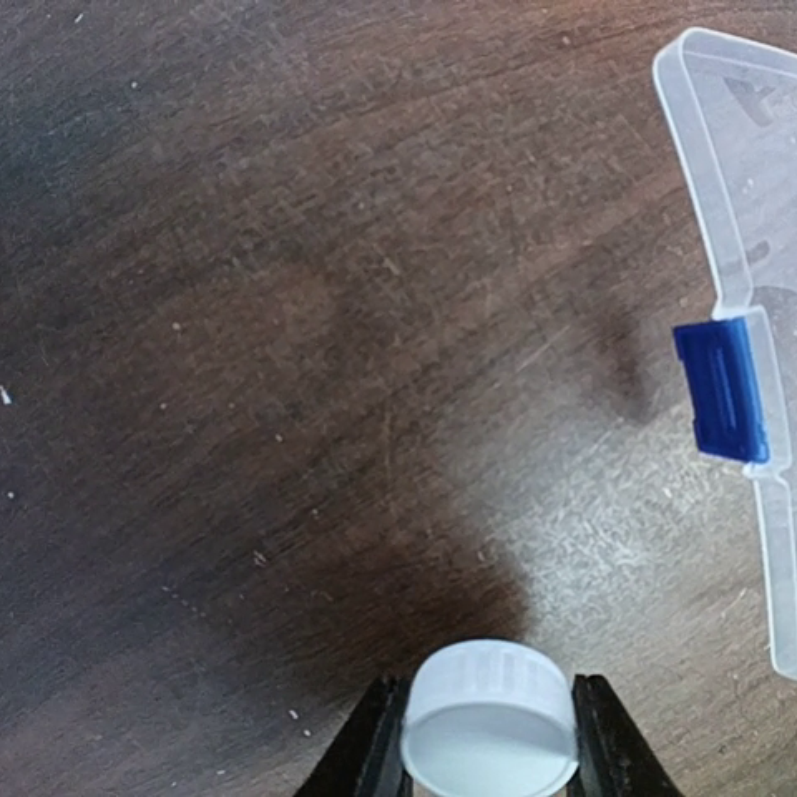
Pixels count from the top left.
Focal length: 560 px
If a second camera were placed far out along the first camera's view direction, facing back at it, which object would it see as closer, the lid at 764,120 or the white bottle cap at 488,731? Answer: The lid.
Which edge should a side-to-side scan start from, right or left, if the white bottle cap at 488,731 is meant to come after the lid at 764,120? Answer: Right.
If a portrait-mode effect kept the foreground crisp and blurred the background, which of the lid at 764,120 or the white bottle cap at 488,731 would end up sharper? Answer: The white bottle cap.
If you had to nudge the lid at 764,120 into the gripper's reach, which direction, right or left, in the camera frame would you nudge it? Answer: Left.
